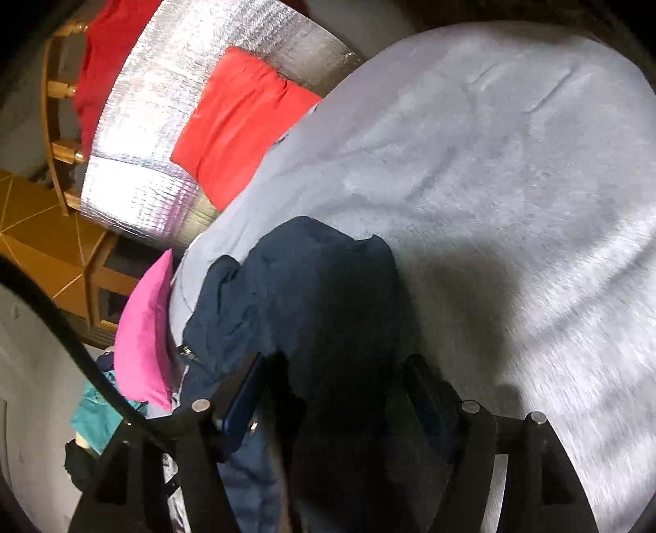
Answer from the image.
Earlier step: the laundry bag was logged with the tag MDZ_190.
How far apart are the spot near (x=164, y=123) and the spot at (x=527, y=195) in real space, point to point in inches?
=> Approximately 33.2 inches.
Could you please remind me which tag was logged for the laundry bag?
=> MDZ_190
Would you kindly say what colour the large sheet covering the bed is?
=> The large sheet is grey.
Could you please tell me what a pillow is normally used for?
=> A pillow is normally used to support the head while resting or sleeping.
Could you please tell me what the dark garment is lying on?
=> On the bed's large sheet.
